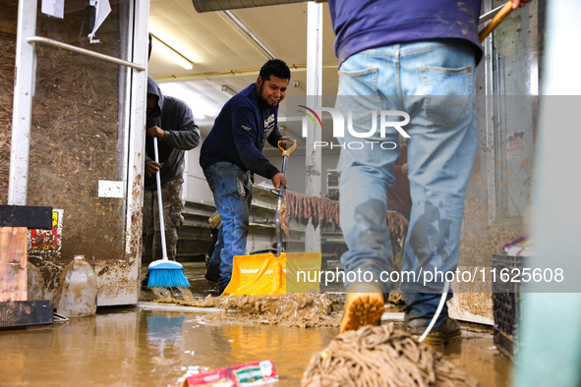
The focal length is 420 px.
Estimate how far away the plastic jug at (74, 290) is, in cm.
209.5
